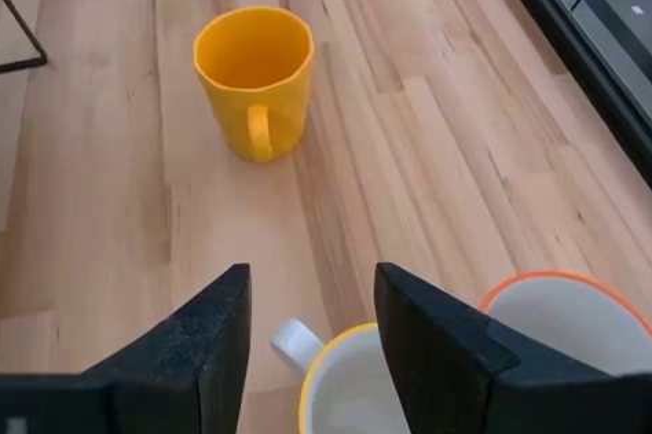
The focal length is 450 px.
Prompt: Rotate the picture so its left edge becomes the top. Is the yellow-rimmed white mug @ (351, 415) now below or above the yellow dotted mug @ (253, 44)?
Response: below

Prompt: Which piece, right or left, would the yellow dotted mug @ (253, 44) land in if the picture were sliced top to bottom at a point between the orange-rimmed white mug @ (556, 305) and the yellow dotted mug @ (253, 44)?
Response: left

Prompt: If this camera image were flipped horizontally once, which side of the yellow-rimmed white mug @ (351, 415) would the orange-rimmed white mug @ (556, 305) be on: left or right?
Response: left

